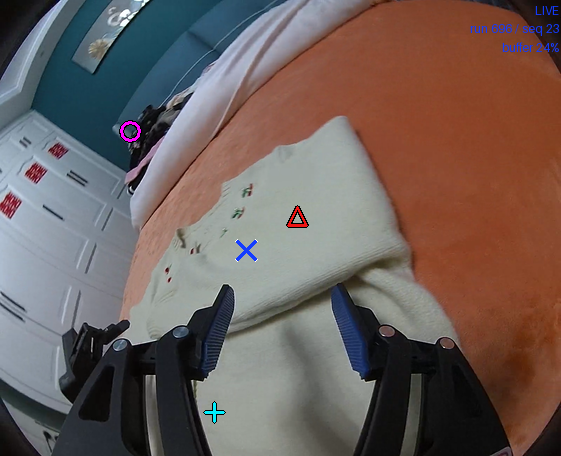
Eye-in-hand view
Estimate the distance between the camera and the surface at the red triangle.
19.2 cm
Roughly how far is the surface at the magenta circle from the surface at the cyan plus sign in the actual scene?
188.9 cm
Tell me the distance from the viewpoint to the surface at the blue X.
22.1 cm
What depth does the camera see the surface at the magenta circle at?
127.5 cm
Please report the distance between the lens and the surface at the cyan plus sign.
15.6 cm
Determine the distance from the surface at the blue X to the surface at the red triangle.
6.6 cm
